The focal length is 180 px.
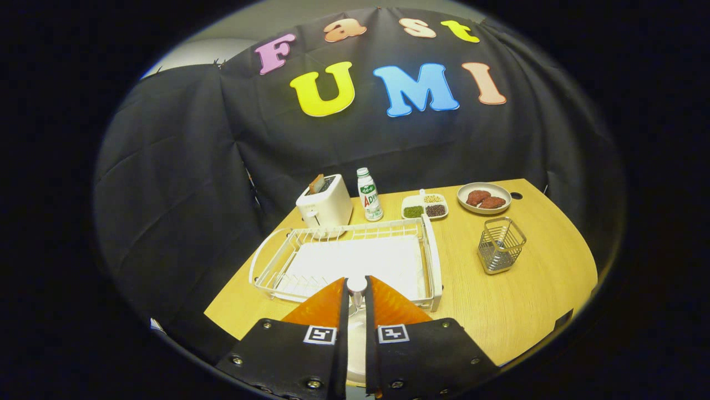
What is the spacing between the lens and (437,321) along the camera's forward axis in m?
0.062

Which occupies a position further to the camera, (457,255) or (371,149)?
(371,149)

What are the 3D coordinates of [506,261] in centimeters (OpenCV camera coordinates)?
(30.5, 13.0, 27.1)

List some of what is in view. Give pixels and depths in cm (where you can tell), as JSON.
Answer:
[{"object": "metal mesh basket", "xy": [501, 245]}, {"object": "wooden table", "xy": [499, 311]}, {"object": "small white bottle", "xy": [369, 195], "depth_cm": 55.6}, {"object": "white toaster", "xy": [325, 204], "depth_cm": 51.6}, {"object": "white wire dish rack", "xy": [346, 258]}, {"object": "white divided dish", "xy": [424, 206], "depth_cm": 57.7}]

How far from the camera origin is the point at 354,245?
495mm

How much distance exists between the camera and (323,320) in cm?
7.3

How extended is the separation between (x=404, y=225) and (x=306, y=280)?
324mm

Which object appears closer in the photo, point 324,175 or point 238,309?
point 238,309

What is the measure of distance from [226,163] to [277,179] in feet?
1.150

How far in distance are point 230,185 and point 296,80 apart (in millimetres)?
757

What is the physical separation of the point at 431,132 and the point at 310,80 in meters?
0.650

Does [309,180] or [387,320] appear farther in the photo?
[309,180]

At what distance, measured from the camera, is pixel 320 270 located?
0.429 m

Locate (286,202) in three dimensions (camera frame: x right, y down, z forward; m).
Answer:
(-0.429, -0.031, 1.001)

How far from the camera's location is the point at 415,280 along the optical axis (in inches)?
13.36

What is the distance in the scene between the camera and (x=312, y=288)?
1.243ft

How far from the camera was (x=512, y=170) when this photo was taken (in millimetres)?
670

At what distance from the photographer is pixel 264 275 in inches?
14.63
